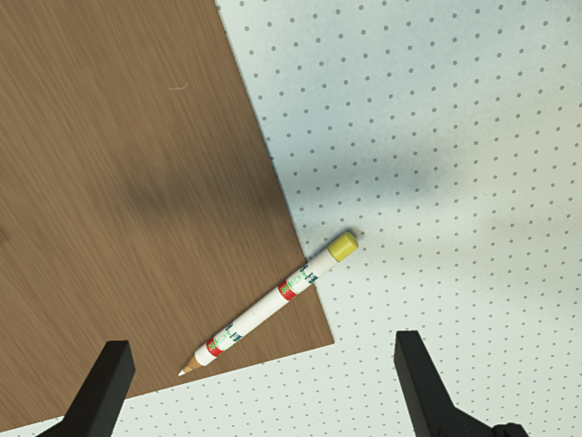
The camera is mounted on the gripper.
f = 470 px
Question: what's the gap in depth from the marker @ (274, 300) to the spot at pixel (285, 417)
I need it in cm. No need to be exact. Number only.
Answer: 6

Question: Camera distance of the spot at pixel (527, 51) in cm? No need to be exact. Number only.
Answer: 22

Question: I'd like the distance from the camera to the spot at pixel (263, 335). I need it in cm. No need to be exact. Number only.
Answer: 29

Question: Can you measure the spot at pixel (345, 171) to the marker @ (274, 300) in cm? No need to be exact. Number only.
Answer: 8

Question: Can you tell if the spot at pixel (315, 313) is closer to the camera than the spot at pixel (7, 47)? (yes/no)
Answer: no

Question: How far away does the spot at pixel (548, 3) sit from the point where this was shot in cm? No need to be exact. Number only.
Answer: 21

